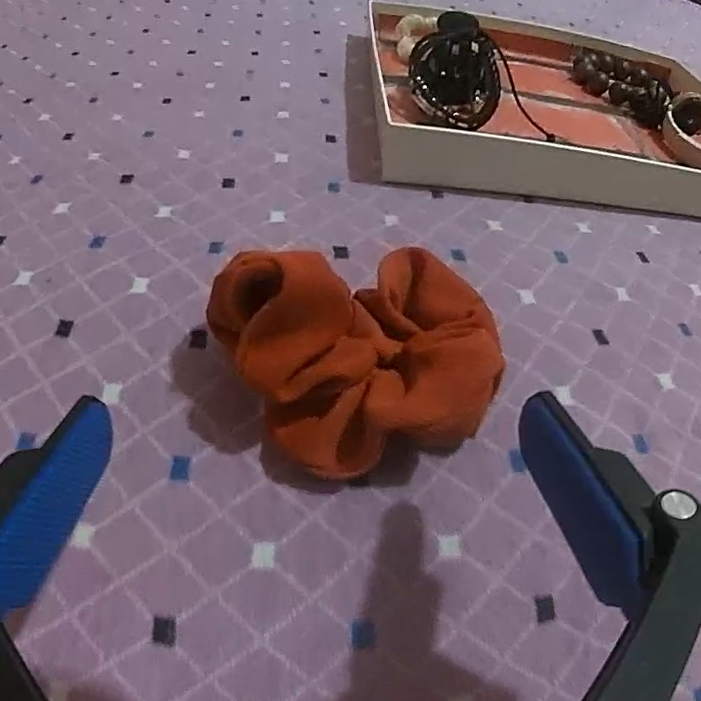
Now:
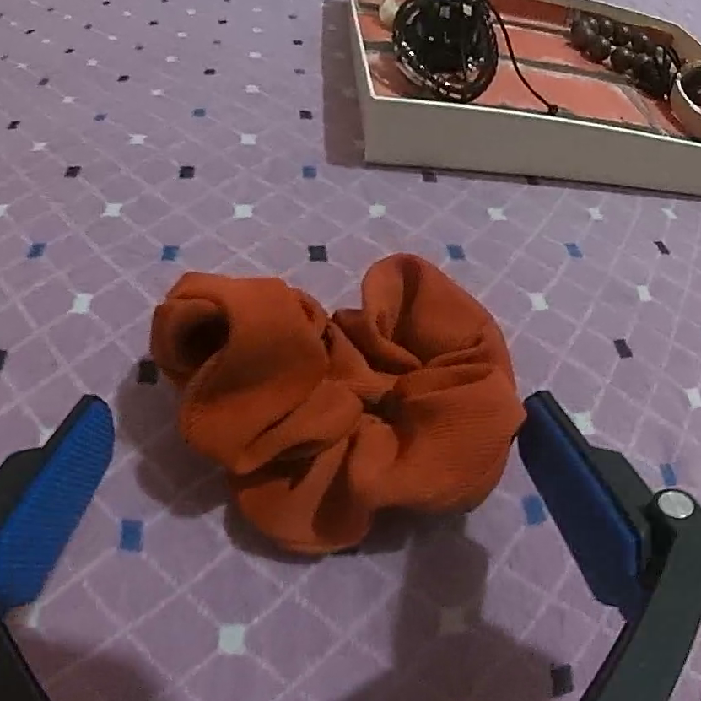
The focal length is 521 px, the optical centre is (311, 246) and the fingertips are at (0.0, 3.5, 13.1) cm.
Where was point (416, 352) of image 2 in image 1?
[420, 323]
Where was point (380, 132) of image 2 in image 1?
[395, 154]
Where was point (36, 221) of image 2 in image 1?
[96, 218]
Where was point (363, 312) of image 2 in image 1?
[378, 290]
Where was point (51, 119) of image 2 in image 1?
[103, 133]
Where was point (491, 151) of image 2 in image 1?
[492, 173]
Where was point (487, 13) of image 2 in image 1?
[491, 51]
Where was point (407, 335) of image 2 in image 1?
[413, 310]
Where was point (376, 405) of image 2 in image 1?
[387, 362]
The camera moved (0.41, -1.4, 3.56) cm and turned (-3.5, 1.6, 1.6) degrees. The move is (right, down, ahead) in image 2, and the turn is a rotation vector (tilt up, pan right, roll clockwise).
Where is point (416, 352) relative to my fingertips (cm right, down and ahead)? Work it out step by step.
Same point in image 1: (420, 323)
Lens distortion: small
With the camera's turn undone = (420, 323) rotated by (3.5, -1.6, -1.6) degrees = (406, 288)
Shift in y = 288 - 352 = -64 px
Pixels from centre = 288 - 246 = 42 px
Depth = (focal length · move down - pixels from centre · move ahead) / shift = (521 · (-1.4) - 42 · 3.56) / (-64) = (-729.4 - 149.52) / (-64) = -878.92 / (-64) = 13.7 cm
Right of the camera = (x - centre x) · depth / focal length = (416 - 311) · 13.7 / 521 = 2.8 cm
Down from the camera = (y - centre y) · depth / focal length = (352 - 246) · 13.7 / 521 = 2.8 cm
Offset = (right, down, depth) - fingertips = (2.8, 2.8, 13.7) - (0.0, 3.5, 13.1) = (2.8, -0.7, 0.6) cm
Between the fingers? maybe
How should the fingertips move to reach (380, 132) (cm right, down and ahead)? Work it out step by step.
Same point in image 1: (395, 154)
Lens distortion: too large to triangulate
Estimated depth ≈ 22.3 cm
Right of the camera = (x - centre x) · depth / focal length = (380 - 311) · 22.3 / 521 = 3.0 cm
Down from the camera = (y - centre y) · depth / focal length = (132 - 246) · 22.3 / 521 = -4.9 cm
Offset = (right, down, depth) - fingertips = (3.0, -4.9, 22.3) - (0.0, 3.5, 13.1) = (3.0, -8.4, 9.2) cm
Between the fingers? no
